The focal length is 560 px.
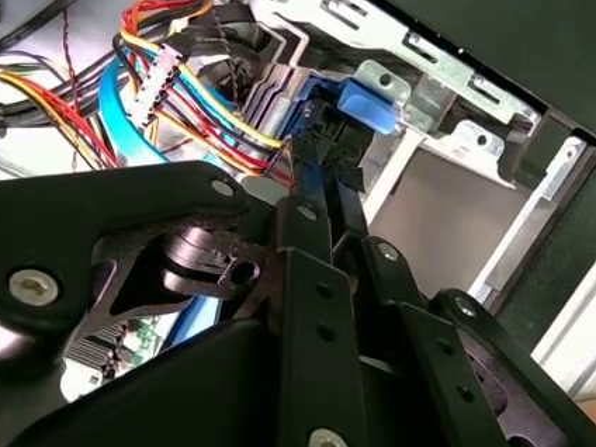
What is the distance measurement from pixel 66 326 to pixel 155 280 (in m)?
0.046

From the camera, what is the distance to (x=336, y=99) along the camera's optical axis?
0.559ft

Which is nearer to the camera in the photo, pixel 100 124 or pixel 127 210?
pixel 127 210

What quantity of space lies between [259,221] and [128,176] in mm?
33

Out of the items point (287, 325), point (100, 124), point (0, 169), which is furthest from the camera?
point (0, 169)

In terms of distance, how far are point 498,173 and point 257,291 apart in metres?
0.106

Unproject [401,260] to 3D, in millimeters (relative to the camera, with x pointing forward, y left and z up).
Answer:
(130, -24, -9)

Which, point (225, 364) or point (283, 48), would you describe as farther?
point (283, 48)

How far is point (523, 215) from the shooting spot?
6.76 inches

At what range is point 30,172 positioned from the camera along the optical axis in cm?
30.2

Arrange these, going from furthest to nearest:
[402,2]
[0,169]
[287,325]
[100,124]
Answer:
[0,169] > [100,124] > [402,2] > [287,325]

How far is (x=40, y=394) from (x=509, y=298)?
0.142 m

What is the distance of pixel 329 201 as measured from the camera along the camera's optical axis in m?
0.150

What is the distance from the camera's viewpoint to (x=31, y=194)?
8.2 centimetres

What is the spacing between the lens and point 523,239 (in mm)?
173

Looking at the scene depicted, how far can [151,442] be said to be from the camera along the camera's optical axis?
6.3 centimetres

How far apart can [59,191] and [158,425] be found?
0.134ft

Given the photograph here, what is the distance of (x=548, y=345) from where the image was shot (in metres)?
0.396

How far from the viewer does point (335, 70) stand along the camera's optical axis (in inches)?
7.12

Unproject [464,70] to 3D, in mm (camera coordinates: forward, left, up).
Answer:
(154, -46, 42)

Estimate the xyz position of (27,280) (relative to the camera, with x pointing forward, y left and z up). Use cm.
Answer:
(6.8, 3.4, -0.7)

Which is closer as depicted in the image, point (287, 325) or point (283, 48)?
point (287, 325)

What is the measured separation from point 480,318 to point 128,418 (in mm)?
84
